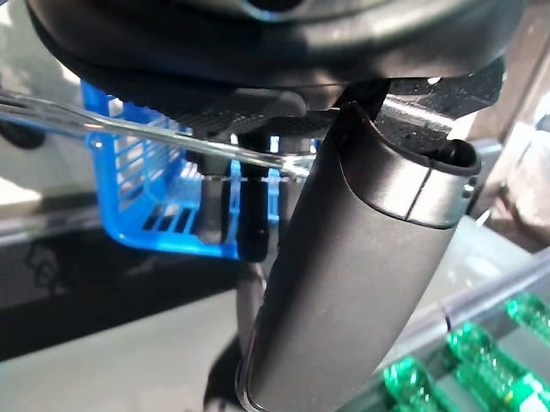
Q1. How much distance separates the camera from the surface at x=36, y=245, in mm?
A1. Depth: 497 millimeters.

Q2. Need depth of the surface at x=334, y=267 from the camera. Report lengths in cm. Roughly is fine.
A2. Approximately 7 centimeters.

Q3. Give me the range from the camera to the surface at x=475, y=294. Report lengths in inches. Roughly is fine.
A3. 18 inches, roughly.

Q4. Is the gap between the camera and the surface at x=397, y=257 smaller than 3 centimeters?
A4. no

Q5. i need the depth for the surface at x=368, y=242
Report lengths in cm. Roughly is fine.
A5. I'd say 7 centimeters.

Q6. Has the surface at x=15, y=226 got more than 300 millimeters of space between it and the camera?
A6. yes

